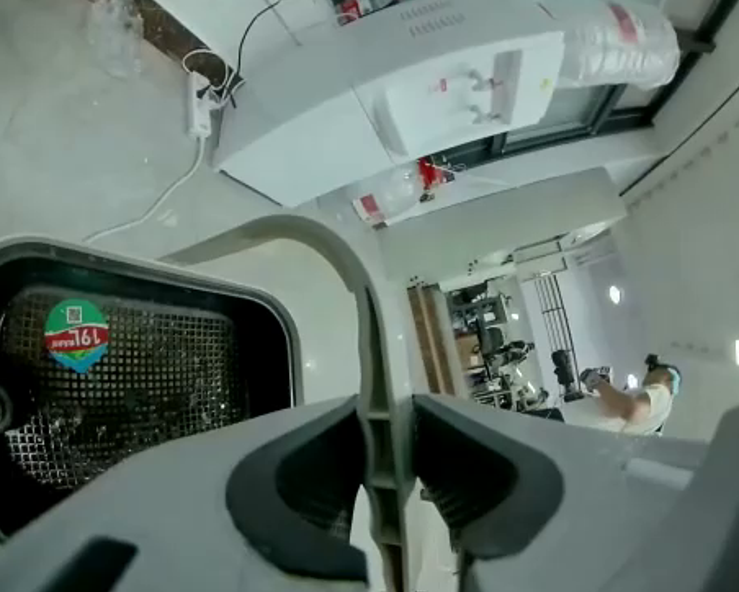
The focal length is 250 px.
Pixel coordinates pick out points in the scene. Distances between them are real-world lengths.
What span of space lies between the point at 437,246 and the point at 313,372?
129.7 centimetres

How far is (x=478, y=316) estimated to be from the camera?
3079mm

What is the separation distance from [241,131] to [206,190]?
165mm

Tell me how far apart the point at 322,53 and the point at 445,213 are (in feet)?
4.676

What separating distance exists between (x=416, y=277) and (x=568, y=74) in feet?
4.886

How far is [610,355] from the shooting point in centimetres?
510.7

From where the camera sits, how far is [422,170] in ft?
2.999

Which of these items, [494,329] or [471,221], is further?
[494,329]

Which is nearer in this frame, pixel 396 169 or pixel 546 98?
pixel 546 98

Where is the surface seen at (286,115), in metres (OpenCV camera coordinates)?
(-0.184, -0.382, 0.439)

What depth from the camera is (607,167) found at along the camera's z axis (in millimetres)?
1253

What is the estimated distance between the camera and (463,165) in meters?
1.605

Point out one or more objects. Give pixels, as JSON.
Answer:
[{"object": "container", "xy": [111, 386]}]

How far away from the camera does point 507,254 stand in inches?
67.18

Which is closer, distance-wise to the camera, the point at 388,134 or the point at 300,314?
the point at 388,134

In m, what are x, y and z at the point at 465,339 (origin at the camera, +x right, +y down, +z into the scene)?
(1.194, 0.560, 2.954)

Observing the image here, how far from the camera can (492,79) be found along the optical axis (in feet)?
1.222

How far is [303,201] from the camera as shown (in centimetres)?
76.2
